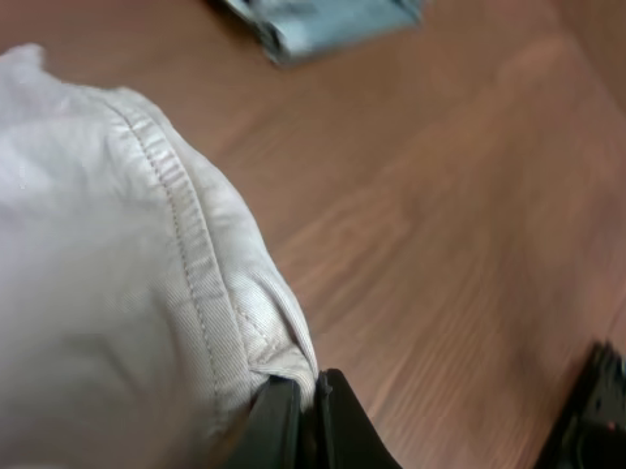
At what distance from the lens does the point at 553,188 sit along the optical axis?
2.005 ft

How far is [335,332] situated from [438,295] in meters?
0.138

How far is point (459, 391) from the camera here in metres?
0.452

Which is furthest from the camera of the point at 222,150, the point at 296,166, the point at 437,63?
the point at 437,63

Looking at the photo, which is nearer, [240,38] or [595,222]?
[240,38]

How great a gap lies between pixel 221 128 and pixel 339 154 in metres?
0.128

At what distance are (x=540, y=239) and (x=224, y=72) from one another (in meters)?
0.455

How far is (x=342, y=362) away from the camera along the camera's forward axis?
1.312ft

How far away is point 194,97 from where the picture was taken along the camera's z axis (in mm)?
397

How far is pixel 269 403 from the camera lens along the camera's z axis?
0.074m

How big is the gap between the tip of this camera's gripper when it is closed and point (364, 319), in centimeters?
33.4

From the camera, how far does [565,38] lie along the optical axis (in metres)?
0.728

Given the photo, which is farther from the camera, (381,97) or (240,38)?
(381,97)

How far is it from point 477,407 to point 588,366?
0.667ft

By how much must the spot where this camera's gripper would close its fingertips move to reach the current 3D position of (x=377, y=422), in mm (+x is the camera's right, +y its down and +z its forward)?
(62, 146, 307)

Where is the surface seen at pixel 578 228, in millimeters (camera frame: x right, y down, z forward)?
(389, -9, 615)

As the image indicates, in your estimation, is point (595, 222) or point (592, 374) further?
point (595, 222)

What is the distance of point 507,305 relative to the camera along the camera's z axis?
20.23 inches

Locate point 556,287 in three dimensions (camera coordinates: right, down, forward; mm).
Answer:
(326, 71, 563)

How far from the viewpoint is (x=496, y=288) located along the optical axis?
51.2 cm

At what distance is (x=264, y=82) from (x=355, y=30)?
137mm

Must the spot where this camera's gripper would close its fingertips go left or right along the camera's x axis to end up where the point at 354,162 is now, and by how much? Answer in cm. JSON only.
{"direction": "right", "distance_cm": 4.5}

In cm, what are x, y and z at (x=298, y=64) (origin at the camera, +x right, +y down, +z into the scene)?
(-1.6, -18.4, 45.9)

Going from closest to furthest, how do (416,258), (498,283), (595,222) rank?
(416,258)
(498,283)
(595,222)

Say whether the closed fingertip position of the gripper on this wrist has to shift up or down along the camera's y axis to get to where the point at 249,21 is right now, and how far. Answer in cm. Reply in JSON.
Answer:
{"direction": "up", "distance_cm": 23.9}

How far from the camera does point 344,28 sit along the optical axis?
18.57 inches

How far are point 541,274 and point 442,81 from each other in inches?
11.28
